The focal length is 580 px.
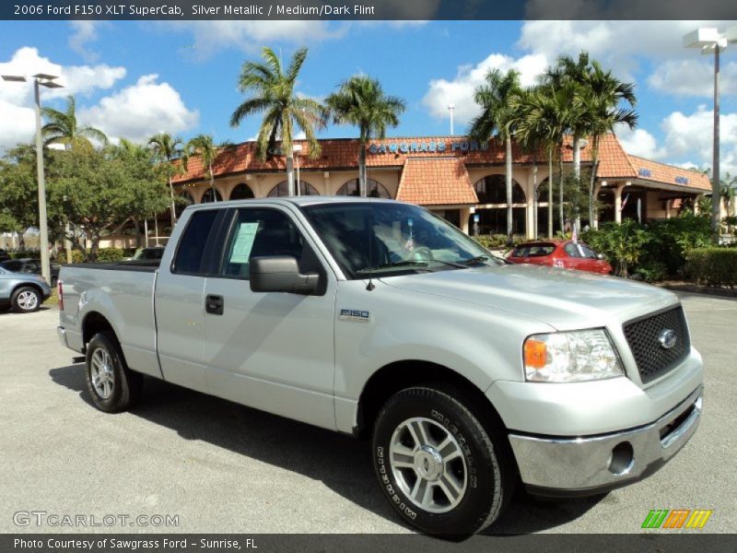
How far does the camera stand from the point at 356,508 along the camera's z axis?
355cm

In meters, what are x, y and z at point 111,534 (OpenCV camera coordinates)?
(-1.48, 1.48, 3.33)

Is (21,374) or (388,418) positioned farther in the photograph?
(21,374)

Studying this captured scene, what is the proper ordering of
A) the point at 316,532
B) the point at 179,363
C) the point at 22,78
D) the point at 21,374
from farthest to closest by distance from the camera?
the point at 22,78 > the point at 21,374 > the point at 179,363 > the point at 316,532

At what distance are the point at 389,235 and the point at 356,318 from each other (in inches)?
34.8

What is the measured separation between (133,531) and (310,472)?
122 cm

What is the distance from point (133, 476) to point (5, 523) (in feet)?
2.68

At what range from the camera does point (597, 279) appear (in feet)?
12.0

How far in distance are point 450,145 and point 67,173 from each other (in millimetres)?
22310

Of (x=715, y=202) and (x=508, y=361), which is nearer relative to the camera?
(x=508, y=361)

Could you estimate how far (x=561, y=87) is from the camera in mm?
28484

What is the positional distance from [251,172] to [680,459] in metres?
34.2

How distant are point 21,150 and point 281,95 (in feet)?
47.3

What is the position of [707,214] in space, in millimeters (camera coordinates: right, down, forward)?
(12371, -2266, 21141)

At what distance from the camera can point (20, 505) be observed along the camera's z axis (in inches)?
144

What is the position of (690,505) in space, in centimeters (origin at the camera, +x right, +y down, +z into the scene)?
(193, 137, 347)

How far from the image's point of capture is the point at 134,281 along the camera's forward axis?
5.03 metres

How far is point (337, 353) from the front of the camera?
3461 mm

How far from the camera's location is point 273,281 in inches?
132

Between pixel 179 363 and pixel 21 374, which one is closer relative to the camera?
pixel 179 363

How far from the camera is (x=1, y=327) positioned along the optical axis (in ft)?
40.9

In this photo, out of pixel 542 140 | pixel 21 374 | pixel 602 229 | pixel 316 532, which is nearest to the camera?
pixel 316 532

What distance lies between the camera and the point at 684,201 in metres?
48.1
